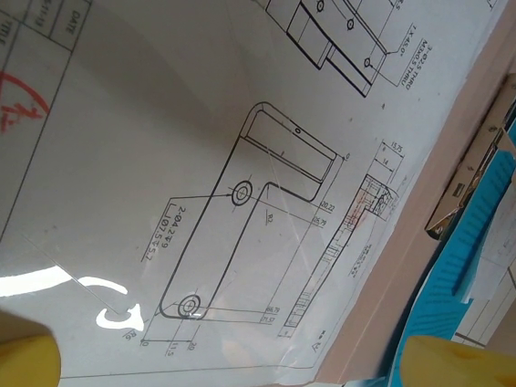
Between saying the folder at pixel (407, 265) is on the photo's right and saying it is on the photo's left, which is the mistake, the first or the second?
Answer:
the second
With pixel columns counted from the left edge, is the centre column minus the folder at pixel (407, 265)'s column negative or positive?
Answer:
negative
